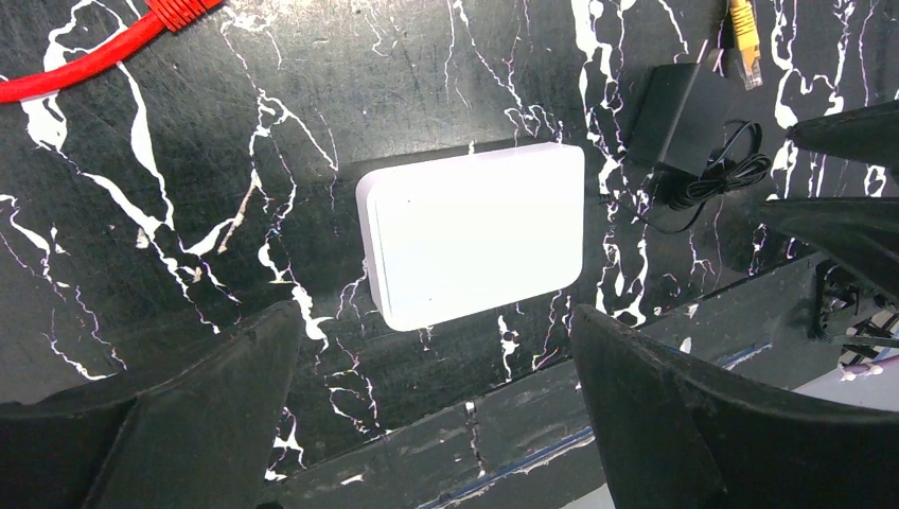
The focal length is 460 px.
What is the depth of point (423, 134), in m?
0.203
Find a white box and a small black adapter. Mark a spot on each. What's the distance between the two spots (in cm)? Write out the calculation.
White box: pixel (473, 217), depth ≈ 19.8 cm
Small black adapter: pixel (685, 110), depth ≈ 22.0 cm
Offset across the image ≈ 11.7 cm
Depth offset = 22.0 - 19.8 = 2.2 cm
Straight-line distance = √(offset across the image² + depth offset²) = √(11.7² + 2.2²) = 11.9 cm
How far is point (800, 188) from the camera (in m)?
0.312
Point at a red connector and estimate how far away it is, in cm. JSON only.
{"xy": [70, 76], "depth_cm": 14.9}
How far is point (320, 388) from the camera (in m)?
0.223
